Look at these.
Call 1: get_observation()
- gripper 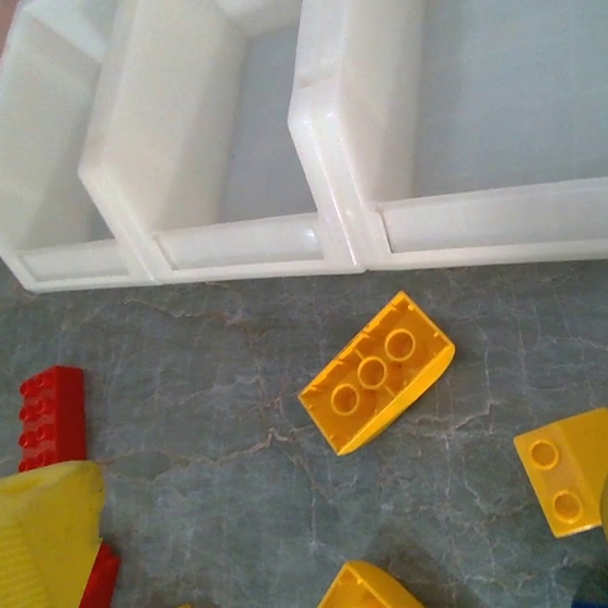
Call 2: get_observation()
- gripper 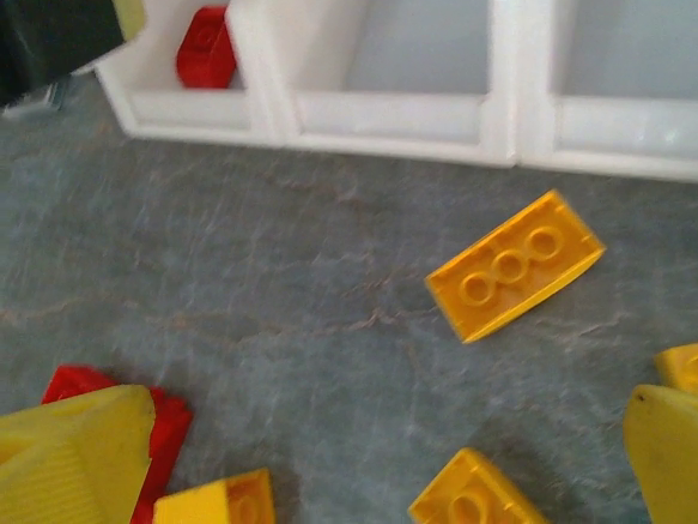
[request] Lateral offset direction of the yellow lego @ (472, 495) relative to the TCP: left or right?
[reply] Right.
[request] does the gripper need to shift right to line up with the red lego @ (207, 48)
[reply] No.
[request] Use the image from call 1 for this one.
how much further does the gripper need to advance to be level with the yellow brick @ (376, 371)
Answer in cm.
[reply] 10.2 cm.
